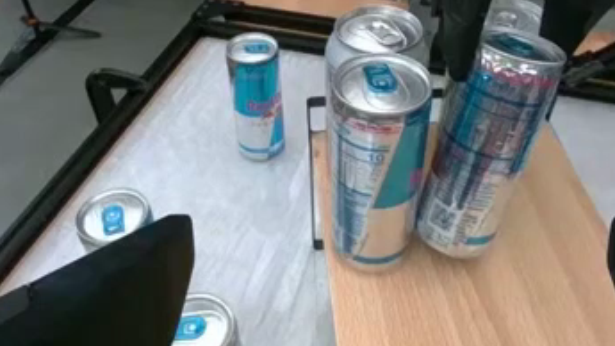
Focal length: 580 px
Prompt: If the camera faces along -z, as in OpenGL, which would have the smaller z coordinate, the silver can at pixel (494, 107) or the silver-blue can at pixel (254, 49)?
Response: the silver-blue can

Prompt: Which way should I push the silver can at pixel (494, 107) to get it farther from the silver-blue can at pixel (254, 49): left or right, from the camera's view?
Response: right

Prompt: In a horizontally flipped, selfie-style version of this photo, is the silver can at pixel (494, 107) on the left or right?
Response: left

